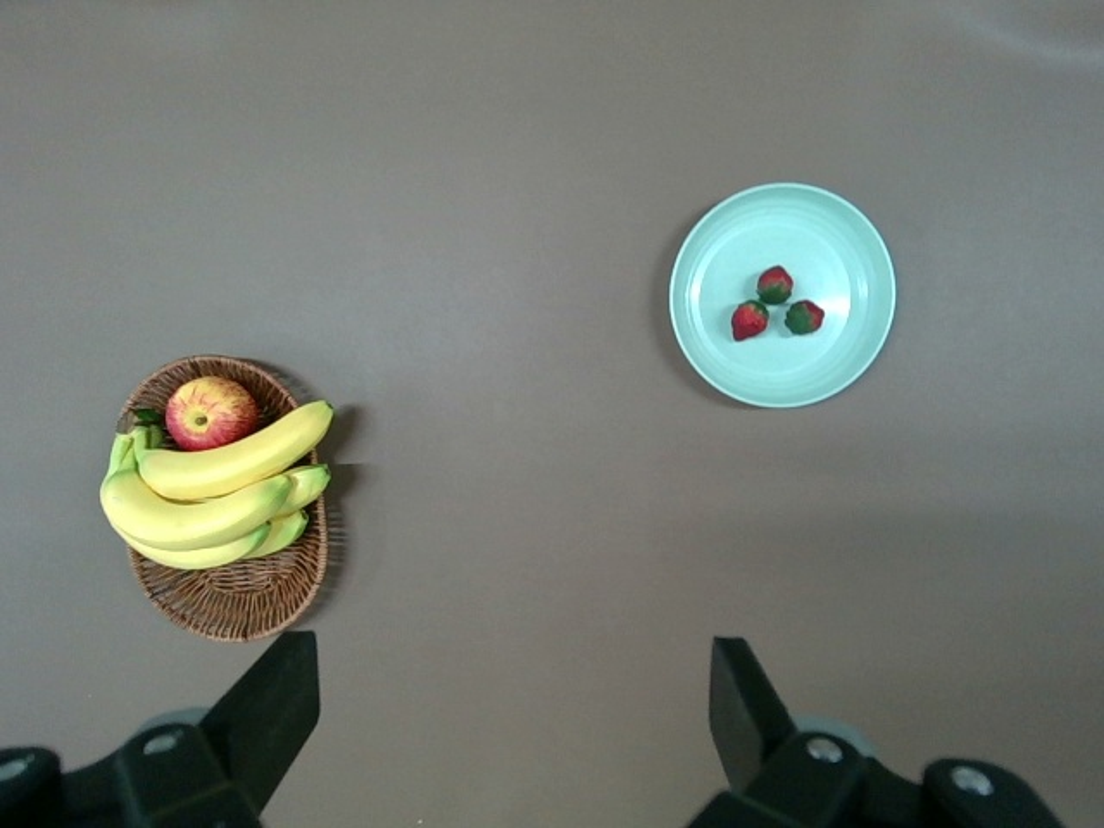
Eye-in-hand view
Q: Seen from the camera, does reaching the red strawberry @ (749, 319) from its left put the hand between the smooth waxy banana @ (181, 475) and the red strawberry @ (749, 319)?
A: yes
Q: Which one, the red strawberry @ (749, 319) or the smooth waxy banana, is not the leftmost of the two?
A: the red strawberry
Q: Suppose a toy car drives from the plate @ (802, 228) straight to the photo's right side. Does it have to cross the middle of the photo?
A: no
